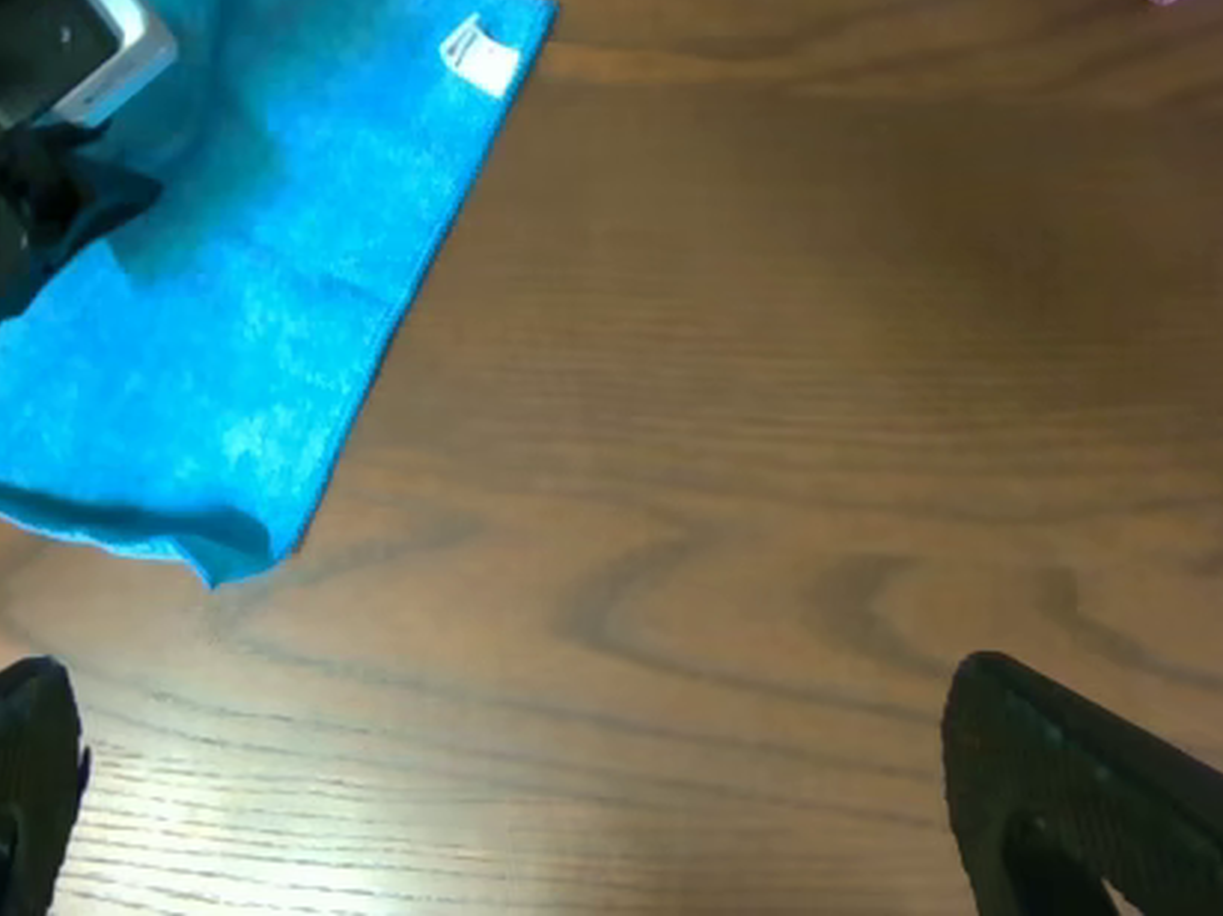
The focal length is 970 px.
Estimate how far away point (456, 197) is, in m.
0.39
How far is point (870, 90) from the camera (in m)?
0.38
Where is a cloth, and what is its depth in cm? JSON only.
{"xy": [138, 423], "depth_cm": 38.7}
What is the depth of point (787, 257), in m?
0.38
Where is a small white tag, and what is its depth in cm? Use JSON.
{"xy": [483, 57], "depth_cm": 39.7}
